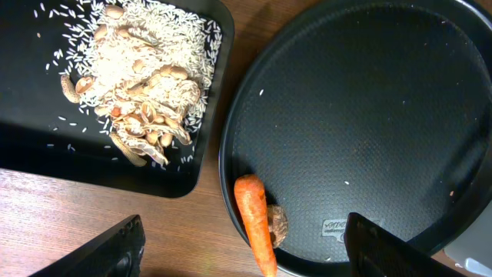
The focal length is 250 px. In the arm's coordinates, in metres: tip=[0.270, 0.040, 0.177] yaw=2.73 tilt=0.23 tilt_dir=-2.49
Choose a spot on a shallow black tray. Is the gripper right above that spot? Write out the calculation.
Shallow black tray: at (33, 100)
Where the gripper would land: (227, 129)
Gap right in the image ≈ -0.191 m
Gap up in the image ≈ 0.029 m
Image right, in the arm's axes = (cos(yaw), sin(yaw)) = (cos(2.73), sin(2.73)) = (-0.916, 0.400)
Image up, in the arm's axes = (-sin(yaw), cos(yaw)) = (-0.400, -0.916)
Move = gap right × image right + gap up × image up = -0.191 × (-0.916, 0.400) + 0.029 × (-0.400, -0.916) = (0.163, -0.103) m
Goal = tip + move = (0.270, 0.040) + (0.163, -0.103) = (0.433, -0.063) m
Length of the move = √(0.163² + (-0.103)²) = 0.193 m
Lined up (within 0.02 m)? 0.193 ≥ 0.02, so no
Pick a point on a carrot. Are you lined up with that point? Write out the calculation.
Carrot: at (248, 187)
Where the gripper would land: (227, 129)
Gap right in the image ≈ 0.021 m
Gap up in the image ≈ -0.060 m
Image right, in the arm's axes = (cos(yaw), sin(yaw)) = (cos(2.73), sin(2.73)) = (-0.916, 0.400)
Image up, in the arm's axes = (-sin(yaw), cos(yaw)) = (-0.400, -0.916)
Move = gap right × image right + gap up × image up = 0.021 × (-0.916, 0.400) + (-0.060) × (-0.400, -0.916) = (0.005, 0.063) m
Goal = tip + move = (0.270, 0.040) + (0.005, 0.063) = (0.275, 0.103) m
Length of the move = √(0.005² + 0.063²) = 0.063 m
Lined up (within 0.02 m)? 0.063 ≥ 0.02, so no
